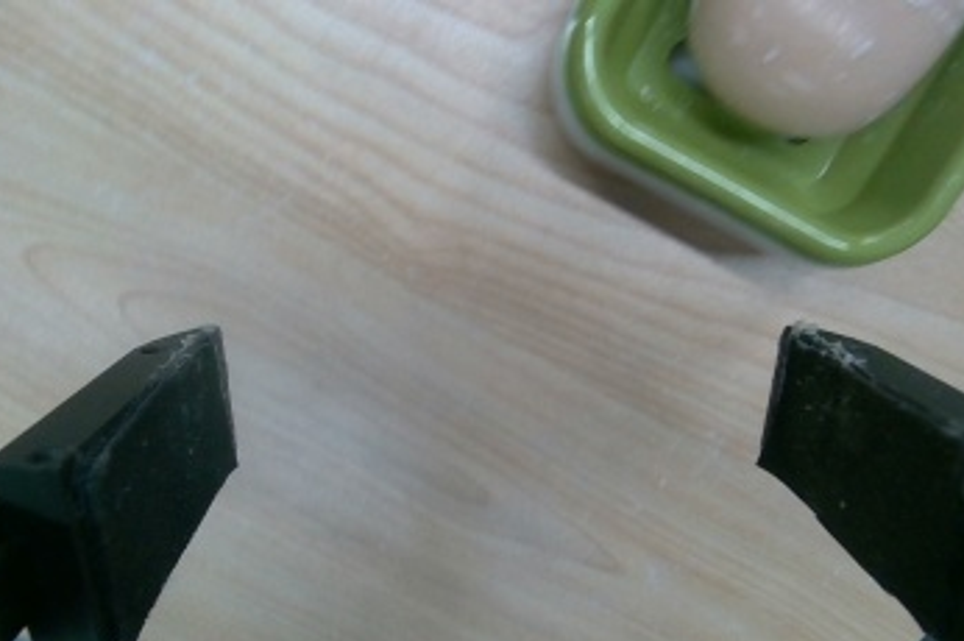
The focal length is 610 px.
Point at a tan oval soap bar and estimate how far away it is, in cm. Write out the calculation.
Location: (812, 62)
Edges: (700, 68), (929, 68)
Size in pixels = 929 - 700 = 229 px
True size ≈ 4.8 cm
Depth = focal length * true size / size in pixels = 610 * 4.8 / 229 = 12.8 cm
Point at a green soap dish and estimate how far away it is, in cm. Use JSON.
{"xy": [845, 199], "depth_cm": 15.3}
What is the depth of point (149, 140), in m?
0.167
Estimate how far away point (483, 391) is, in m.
0.182
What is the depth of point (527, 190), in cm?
16.8
